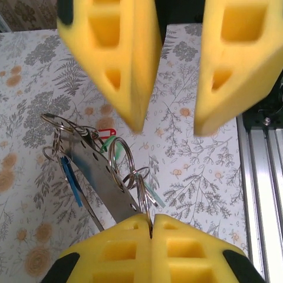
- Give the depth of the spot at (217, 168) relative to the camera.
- 38.3 centimeters
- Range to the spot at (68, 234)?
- 36.6 centimeters
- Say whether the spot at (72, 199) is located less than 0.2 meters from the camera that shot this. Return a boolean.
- false
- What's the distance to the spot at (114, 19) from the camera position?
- 6.9 centimeters
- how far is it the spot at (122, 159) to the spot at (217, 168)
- 16.6 centimeters
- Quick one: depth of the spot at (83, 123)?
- 48.0 centimeters
